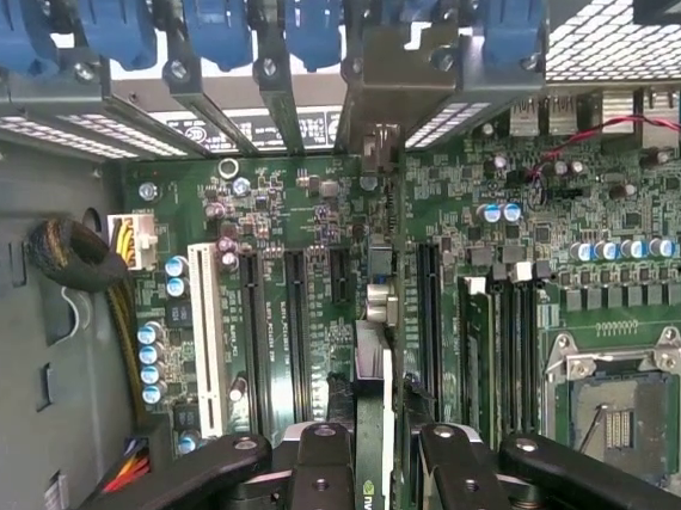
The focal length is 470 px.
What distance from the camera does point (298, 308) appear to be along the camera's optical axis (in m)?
0.221

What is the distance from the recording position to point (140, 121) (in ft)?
0.442

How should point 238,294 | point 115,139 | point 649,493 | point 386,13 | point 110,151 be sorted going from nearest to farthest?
point 649,493
point 386,13
point 115,139
point 110,151
point 238,294

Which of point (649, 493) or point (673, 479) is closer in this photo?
point (649, 493)

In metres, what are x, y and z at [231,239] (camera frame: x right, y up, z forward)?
(-0.049, 0.007, 0.212)

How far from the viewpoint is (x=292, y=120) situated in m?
0.144

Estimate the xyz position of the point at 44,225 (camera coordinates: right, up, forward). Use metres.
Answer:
(-0.098, 0.010, 0.157)

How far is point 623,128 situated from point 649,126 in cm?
1.0

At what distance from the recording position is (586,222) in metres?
0.224

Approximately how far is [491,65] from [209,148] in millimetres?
126

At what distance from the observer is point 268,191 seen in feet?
0.711

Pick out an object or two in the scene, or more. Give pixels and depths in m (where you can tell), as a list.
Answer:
- CPU socket [624, 417]: 0.231 m
- gpu [374, 369]

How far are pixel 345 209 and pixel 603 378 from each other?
15.3cm

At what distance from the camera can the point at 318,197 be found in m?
0.218

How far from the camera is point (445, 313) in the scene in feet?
0.735

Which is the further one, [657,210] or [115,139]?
[657,210]

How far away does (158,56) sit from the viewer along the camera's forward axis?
0.336ft

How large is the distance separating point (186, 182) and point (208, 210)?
0.058 ft
